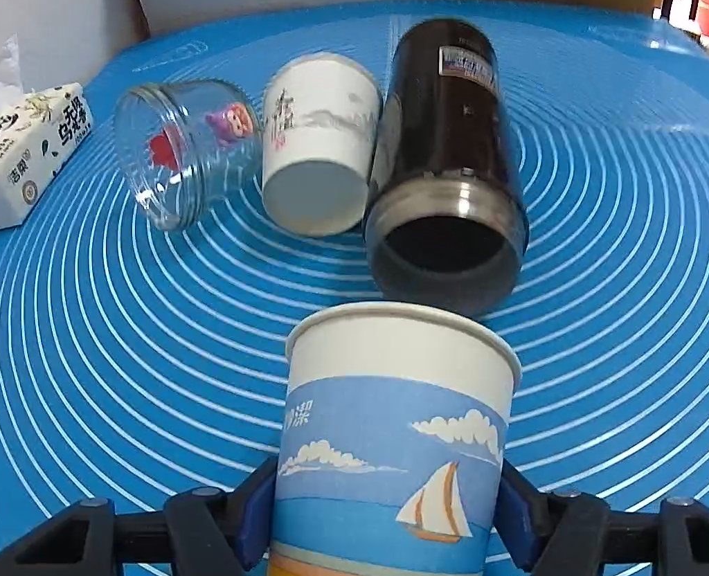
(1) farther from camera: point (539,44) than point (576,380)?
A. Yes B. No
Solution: A
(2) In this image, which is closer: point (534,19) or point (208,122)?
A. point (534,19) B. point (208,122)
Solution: B
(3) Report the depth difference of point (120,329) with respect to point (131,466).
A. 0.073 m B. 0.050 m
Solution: B
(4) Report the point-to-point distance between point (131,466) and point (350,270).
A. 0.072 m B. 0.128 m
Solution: B
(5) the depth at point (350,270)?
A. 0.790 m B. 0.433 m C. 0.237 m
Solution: C
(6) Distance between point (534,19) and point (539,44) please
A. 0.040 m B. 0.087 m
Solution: B
